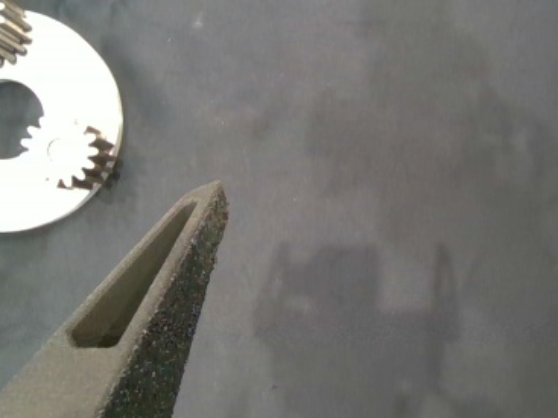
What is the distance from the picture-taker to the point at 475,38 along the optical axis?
1.029ft

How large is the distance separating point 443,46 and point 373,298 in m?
0.17

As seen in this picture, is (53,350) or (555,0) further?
(555,0)

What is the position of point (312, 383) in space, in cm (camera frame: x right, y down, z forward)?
(2.2, 11.1, 31.1)

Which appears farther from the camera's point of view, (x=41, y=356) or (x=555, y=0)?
(x=555, y=0)

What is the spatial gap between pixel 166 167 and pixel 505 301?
0.23 metres

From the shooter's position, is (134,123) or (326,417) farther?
(134,123)

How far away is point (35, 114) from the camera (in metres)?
0.34

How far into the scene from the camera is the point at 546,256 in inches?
11.75

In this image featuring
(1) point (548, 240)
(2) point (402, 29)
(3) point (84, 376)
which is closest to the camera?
(3) point (84, 376)

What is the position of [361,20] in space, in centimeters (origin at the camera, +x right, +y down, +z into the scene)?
(5.5, -12.4, 32.3)

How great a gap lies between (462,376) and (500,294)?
0.06 meters

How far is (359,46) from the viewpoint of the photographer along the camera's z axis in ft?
1.06

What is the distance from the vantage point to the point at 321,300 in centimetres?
31.4

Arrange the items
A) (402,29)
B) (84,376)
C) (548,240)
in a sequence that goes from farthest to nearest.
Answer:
(402,29), (548,240), (84,376)

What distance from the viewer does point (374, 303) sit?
0.31 meters

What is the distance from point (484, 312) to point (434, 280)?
0.128 feet

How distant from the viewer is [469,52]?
0.31 metres

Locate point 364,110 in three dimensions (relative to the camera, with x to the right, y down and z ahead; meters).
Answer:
(0.056, -0.064, 0.319)

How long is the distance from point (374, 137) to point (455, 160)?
55mm

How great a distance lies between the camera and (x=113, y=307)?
0.09 metres

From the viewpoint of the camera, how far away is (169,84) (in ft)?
1.09

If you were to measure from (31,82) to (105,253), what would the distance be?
4.52 inches
